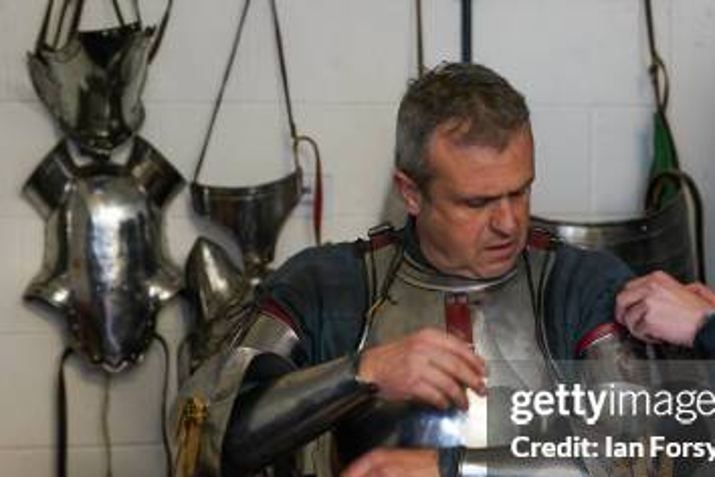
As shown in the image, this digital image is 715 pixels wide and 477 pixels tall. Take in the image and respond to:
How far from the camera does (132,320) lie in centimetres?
289

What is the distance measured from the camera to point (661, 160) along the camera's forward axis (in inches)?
118

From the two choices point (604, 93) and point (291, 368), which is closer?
point (291, 368)

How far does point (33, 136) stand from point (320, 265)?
1151 mm

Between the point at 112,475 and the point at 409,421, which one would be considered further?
the point at 112,475

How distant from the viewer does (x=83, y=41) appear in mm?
2844

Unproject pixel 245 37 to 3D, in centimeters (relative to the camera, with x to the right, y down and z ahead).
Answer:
(-24, -43, 297)

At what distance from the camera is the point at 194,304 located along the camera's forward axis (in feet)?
9.54

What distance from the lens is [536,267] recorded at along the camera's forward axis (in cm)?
199

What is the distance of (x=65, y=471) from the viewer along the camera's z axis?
2943 mm

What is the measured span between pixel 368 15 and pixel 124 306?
0.82 metres

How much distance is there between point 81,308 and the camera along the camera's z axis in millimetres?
2884

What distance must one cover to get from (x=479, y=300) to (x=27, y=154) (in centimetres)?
133

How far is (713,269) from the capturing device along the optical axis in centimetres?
312

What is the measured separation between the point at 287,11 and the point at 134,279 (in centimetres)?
66

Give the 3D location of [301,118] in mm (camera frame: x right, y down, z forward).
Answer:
(-120, -259, 2994)

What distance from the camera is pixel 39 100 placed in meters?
2.92

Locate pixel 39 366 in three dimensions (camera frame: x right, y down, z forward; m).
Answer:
(-0.68, 0.27, 2.94)

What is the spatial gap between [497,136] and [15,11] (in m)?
1.42

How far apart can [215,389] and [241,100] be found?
120 cm

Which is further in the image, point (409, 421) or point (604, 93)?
point (604, 93)
